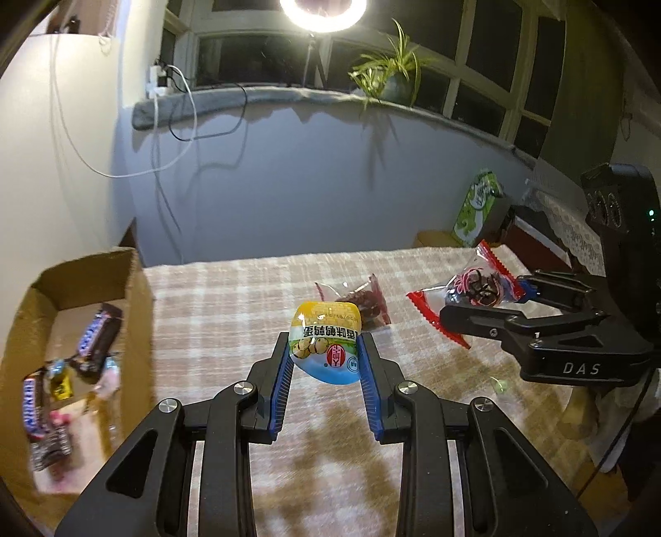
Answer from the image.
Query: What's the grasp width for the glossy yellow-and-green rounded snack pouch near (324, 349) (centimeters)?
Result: Close to 3.0 cm.
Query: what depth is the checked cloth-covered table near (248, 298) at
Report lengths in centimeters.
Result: About 26.0 cm.
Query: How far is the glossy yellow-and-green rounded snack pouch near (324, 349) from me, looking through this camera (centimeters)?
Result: The camera is 10.6 cm from the glossy yellow-and-green rounded snack pouch near (324, 349).
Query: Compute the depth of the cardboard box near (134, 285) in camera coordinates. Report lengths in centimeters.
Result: The cardboard box near (134, 285) sits about 17.3 cm away.
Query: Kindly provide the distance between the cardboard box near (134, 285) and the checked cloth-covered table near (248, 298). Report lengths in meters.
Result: About 0.120 m, straight-line.
